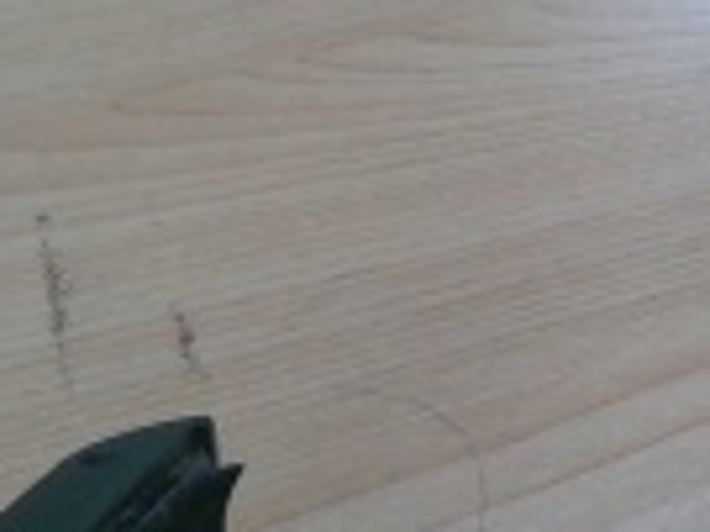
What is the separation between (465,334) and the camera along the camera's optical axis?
8.18 inches

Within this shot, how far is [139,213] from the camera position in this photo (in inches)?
9.16

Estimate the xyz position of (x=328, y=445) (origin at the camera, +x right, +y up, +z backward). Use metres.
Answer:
(-0.004, -0.031, -0.196)

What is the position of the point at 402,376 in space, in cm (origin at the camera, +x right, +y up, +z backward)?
(0.9, -2.0, -20.3)

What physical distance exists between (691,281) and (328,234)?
0.070 meters

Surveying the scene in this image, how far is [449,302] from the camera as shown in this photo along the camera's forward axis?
213 mm

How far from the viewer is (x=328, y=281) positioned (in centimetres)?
21.8

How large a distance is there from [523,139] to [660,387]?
65 mm

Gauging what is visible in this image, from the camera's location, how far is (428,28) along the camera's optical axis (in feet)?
0.854

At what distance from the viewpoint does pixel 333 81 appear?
9.93 inches

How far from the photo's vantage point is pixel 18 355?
0.702ft

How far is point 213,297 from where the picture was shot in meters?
0.218

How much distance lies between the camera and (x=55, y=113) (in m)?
0.252

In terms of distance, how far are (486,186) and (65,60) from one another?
0.095 metres

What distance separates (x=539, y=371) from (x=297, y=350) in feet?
0.142

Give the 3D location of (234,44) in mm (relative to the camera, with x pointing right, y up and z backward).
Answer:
(-24, 46, -261)

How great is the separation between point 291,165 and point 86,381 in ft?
0.197

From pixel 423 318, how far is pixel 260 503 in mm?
45
